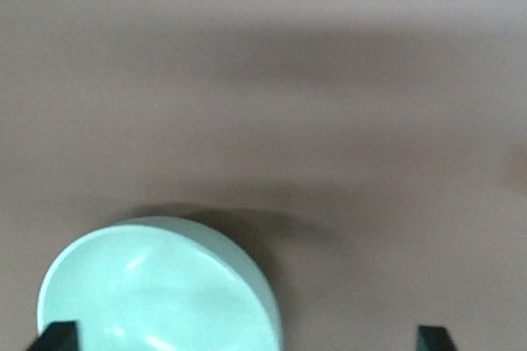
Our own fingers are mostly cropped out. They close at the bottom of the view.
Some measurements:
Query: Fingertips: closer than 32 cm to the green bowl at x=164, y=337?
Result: Yes.
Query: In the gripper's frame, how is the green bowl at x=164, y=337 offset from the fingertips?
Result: Left 6.2 cm / down 8.8 cm / forward 17.9 cm.
